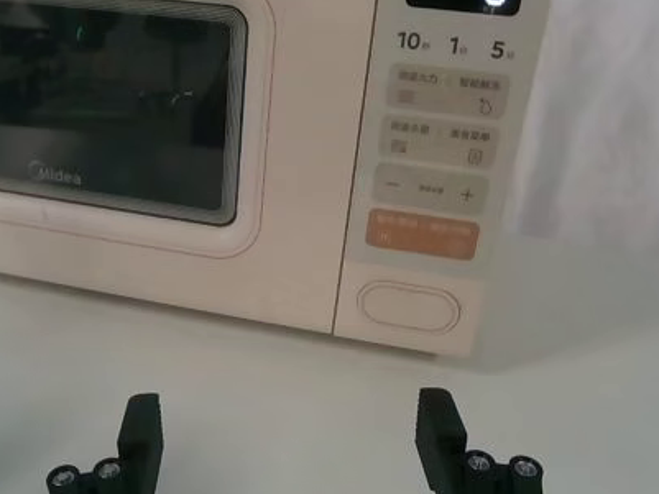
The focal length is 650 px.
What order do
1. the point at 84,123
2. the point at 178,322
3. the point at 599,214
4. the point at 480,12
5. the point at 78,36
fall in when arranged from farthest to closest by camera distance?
the point at 599,214, the point at 178,322, the point at 84,123, the point at 78,36, the point at 480,12

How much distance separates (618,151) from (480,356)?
1.102 ft

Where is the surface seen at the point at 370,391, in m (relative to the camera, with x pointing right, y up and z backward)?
(0.022, -0.080, -0.374)

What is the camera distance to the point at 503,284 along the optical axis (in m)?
0.507

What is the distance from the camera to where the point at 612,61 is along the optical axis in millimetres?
613

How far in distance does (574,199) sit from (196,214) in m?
0.439

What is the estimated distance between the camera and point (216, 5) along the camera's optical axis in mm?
320

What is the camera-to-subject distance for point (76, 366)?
1.165ft

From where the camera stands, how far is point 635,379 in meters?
0.421

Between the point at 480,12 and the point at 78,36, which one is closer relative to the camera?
the point at 480,12

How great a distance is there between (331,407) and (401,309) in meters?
0.069

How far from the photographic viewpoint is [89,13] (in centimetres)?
32.9

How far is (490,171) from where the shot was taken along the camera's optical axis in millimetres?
341

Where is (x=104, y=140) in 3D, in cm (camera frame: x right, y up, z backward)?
(-13.2, 6.2, -36.3)

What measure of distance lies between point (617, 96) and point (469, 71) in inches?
14.56

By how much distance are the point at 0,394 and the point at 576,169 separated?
0.553 meters

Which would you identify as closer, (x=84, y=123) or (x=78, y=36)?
(x=78, y=36)

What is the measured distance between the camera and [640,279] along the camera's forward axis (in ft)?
1.778

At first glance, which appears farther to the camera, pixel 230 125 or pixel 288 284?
pixel 288 284

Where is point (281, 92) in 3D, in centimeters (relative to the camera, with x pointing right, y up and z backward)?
(-2.5, 8.1, -33.5)

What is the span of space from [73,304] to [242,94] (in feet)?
0.591

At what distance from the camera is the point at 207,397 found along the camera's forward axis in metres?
0.350

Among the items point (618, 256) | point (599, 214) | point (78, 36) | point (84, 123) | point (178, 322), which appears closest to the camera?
point (78, 36)
